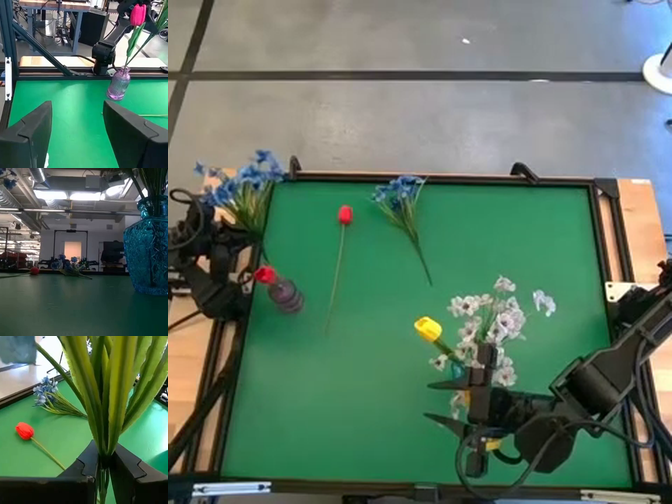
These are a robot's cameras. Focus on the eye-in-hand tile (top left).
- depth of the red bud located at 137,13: 42.5cm
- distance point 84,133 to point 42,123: 40.0cm
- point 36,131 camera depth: 6.4cm
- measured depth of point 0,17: 41.5cm
